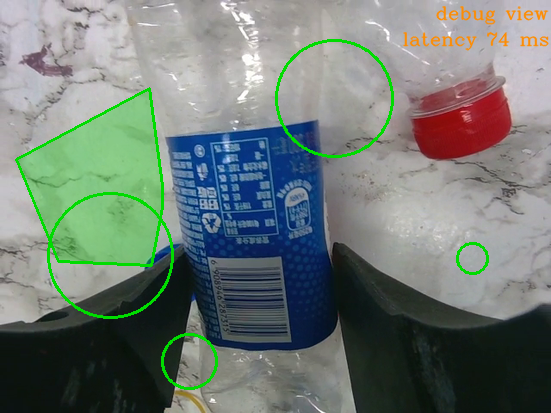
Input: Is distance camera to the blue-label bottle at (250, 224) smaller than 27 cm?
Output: Yes
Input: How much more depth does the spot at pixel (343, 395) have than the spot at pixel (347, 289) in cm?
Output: Roughly 5.8 cm
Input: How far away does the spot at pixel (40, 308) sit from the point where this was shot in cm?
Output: Roughly 20.6 cm
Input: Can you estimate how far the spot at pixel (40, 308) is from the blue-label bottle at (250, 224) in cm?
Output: Roughly 17.6 cm
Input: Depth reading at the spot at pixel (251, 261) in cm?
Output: Roughly 11.4 cm
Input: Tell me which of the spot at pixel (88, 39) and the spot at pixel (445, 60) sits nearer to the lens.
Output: The spot at pixel (445, 60)
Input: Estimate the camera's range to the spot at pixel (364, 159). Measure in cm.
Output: Roughly 15.1 cm
